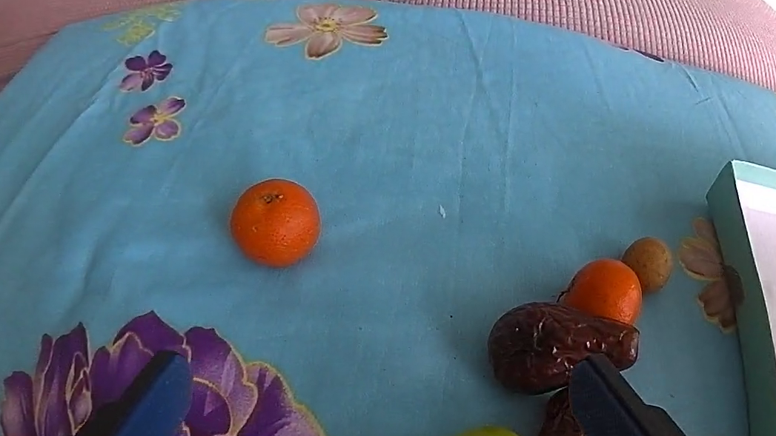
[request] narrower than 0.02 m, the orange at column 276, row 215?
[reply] No.
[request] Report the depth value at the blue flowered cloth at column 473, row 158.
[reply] It's roughly 23.8 cm from the lens.
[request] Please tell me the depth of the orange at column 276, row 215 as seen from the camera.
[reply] Close to 18.5 cm.
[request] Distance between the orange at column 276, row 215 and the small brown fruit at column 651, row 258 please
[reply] I'd say 16.6 cm.
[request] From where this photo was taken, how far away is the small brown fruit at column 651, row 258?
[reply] Maybe 17.8 cm.
